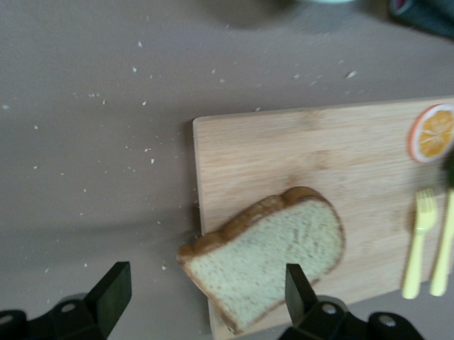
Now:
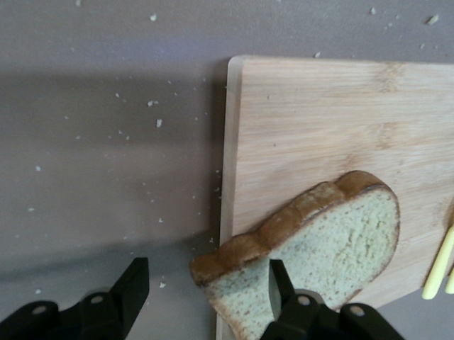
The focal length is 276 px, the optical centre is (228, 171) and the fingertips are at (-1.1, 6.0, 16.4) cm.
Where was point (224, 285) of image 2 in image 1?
[196, 264]
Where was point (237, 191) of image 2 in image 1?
[204, 202]
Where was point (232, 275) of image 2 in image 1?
[202, 257]
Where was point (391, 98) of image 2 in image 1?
[318, 134]
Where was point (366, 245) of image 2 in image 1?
[314, 243]
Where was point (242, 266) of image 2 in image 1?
[207, 252]
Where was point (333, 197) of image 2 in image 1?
[273, 206]
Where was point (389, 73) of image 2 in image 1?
[310, 117]
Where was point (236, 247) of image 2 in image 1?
[206, 240]
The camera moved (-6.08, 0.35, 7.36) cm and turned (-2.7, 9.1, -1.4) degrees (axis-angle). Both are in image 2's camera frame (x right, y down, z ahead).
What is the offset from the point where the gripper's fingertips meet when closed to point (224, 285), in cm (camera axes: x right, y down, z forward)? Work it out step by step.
Match in image 1: (196, 264)
Lens distortion: small
With the camera's turn undone = (196, 264) rotated by (2.7, -9.1, 1.4) degrees = (149, 251)
Disparity in x = 149 − 224 = -75 px
Pixels from centre = 149 − 228 = -79 px
Depth = (focal length × move right − pixels from centre × move ahead) / disparity = (276 × (-6.08) − (-79) × 7.36) / (-75) = (-1678.08 − (-581.44)) / (-75) = -1096.64 / (-75) = 14.6 cm
Right of the camera = (x − centre x) × depth / focal length = (224 − 228) × 14.6 / 276 = -0.2 cm
Down from the camera = (y − centre y) × depth / focal length = (285 − 171) × 14.6 / 276 = 6.0 cm
From the fingertips = (right, down, depth) − fingertips = (-0.2, 6.0, 14.6) − (-1.1, 6.0, 16.4) = (0.9, 0.0, -1.8) cm
Is that point where the fingertips would close? yes
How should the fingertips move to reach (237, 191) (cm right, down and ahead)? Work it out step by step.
Match in image 1: (204, 202)
Lens distortion: small
With the camera's turn undone = (204, 202) rotated by (2.7, -9.1, 1.4) degrees = (158, 188)
Disparity in x = 158 − 237 = -79 px
Pixels from centre = 158 − 228 = -70 px
Depth = (focal length × move right − pixels from centre × move ahead) / disparity = (276 × (-6.08) − (-70) × 7.36) / (-79) = (-1678.08 − (-515.2)) / (-79) = -1162.88 / (-79) = 14.7 cm
Right of the camera = (x − centre x) × depth / focal length = (237 − 228) × 14.7 / 276 = 0.5 cm
Down from the camera = (y − centre y) × depth / focal length = (191 − 171) × 14.7 / 276 = 1.1 cm
From the fingertips = (right, down, depth) − fingertips = (0.5, 1.1, 14.7) − (-1.1, 6.0, 16.4) = (1.6, -4.9, -1.7) cm
Is that point where the fingertips would close? no
